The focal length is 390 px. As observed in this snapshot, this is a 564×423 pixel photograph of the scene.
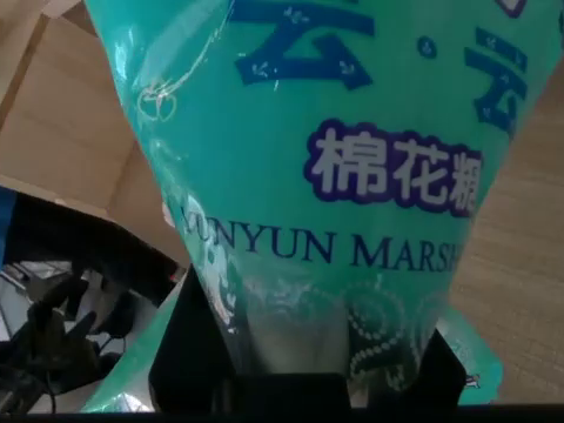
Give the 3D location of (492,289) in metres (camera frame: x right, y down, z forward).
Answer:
(0.162, 0.061, 0.313)

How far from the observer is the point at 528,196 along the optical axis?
31.9 cm

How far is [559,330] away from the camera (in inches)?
11.03

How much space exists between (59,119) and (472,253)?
0.763 meters

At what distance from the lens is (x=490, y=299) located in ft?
1.023

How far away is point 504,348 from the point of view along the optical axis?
0.296 m

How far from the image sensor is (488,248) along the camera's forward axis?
325mm

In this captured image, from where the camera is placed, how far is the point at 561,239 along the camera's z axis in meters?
0.297

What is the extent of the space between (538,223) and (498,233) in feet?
0.089

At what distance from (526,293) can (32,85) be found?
82.7 centimetres

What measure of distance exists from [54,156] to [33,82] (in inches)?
5.80

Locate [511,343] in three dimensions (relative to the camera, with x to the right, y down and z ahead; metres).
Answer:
(0.165, 0.096, 0.294)

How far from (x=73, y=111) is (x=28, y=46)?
13.7 centimetres

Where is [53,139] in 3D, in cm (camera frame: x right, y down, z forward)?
(-46.7, -14.8, 73.7)

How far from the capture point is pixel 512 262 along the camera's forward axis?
0.311 meters

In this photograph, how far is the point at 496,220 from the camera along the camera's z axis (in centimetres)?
32.8

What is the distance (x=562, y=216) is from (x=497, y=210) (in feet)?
0.137

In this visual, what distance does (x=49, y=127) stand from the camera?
0.727m
